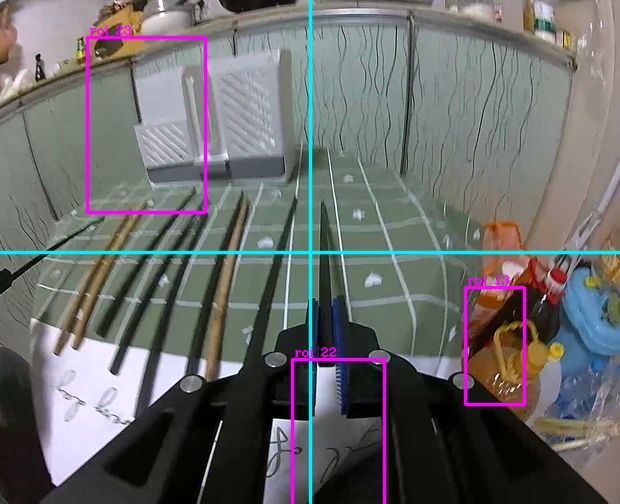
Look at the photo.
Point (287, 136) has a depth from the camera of 0.331 meters.
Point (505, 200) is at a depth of 0.581 meters.
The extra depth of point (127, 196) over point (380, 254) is 0.128 meters.
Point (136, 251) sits 0.260 meters from the camera.
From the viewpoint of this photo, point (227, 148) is 0.334 meters away.
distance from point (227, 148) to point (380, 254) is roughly 0.242 meters
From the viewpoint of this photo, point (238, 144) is 0.330 meters away.
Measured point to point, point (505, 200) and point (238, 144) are 0.667 meters apart.
